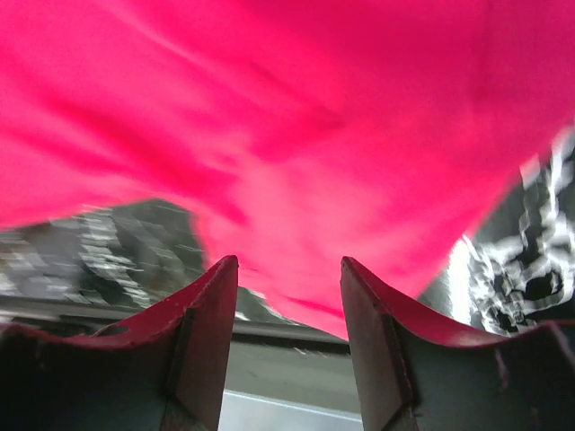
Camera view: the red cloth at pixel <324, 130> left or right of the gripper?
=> Relative to the gripper, the red cloth at pixel <324, 130> is on the right.
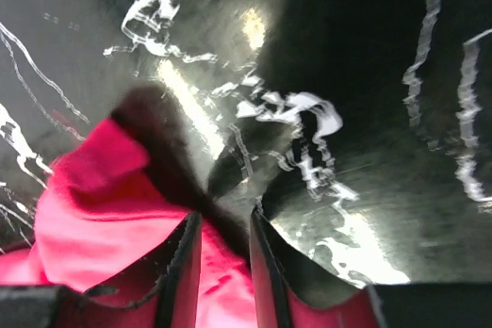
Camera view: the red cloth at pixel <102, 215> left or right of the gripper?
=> Relative to the gripper, the red cloth at pixel <102, 215> is on the left.
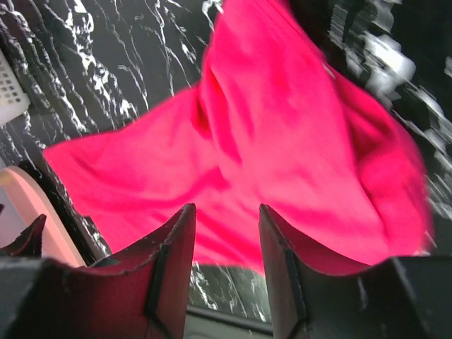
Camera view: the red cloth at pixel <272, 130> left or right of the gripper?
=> Relative to the gripper, the red cloth at pixel <272, 130> is on the right.
